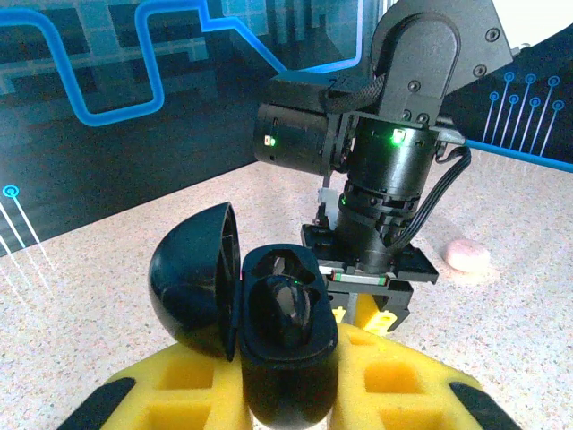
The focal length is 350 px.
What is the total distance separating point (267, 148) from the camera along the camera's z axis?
0.25m

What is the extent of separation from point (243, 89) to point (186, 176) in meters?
0.19

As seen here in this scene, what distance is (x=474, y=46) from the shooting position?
0.18 metres

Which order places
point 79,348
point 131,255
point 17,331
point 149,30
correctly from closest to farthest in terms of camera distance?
point 79,348
point 17,331
point 131,255
point 149,30

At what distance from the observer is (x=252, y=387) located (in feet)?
0.21

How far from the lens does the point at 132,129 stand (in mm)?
544

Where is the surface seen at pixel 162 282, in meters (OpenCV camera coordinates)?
(-0.022, 0.012, 0.062)

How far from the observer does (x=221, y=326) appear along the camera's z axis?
0.06 meters

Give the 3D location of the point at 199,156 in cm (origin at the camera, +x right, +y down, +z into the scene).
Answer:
(-15.8, -10.5, 63.2)

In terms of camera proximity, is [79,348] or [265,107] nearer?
[265,107]

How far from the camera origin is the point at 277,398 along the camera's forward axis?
0.202ft

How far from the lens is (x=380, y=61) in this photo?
0.642ft

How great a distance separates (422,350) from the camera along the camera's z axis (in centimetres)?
31.6

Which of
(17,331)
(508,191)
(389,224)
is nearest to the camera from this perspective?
(389,224)

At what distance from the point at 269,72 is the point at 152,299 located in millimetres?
663

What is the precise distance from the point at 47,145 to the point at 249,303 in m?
0.54

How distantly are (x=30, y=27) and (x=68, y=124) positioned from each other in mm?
120

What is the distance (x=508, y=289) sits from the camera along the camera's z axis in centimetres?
37.1

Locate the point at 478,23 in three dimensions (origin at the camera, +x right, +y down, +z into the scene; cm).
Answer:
(9.7, -9.7, 17.5)

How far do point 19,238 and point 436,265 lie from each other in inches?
22.52

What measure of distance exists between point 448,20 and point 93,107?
19.31 inches

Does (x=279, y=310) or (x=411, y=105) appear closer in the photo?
(x=279, y=310)

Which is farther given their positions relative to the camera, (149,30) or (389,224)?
(149,30)
